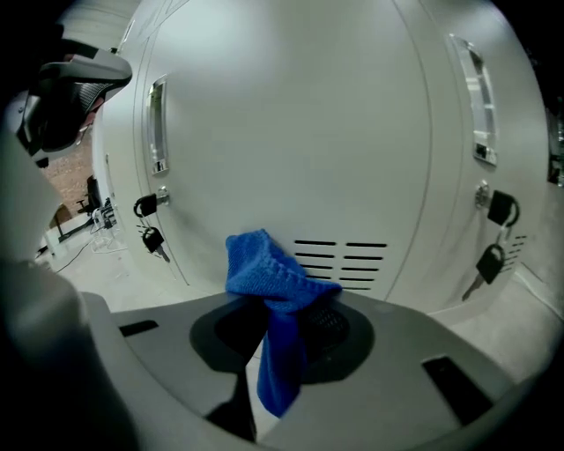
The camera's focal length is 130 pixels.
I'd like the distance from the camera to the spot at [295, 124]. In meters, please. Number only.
0.070
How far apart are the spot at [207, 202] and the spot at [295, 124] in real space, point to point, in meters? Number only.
0.092
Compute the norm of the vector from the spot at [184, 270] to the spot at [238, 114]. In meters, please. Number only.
0.209
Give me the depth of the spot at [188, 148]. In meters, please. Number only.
0.090
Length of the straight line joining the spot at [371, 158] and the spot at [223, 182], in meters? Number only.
0.104
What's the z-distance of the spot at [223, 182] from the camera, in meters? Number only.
0.096
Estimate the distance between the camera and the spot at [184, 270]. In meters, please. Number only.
0.165
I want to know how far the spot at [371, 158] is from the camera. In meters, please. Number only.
0.067
